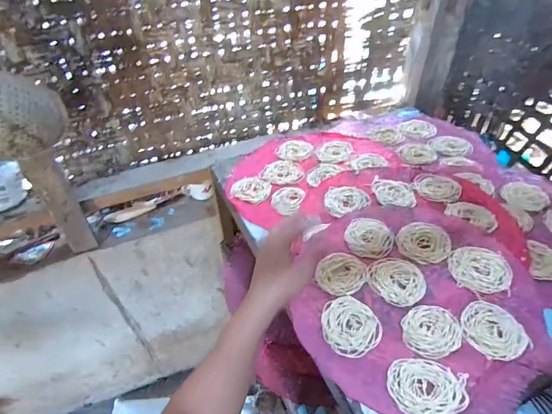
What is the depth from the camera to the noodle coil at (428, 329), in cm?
46.7
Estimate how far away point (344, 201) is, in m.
0.653
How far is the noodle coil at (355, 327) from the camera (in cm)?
48.4
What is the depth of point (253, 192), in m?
0.701
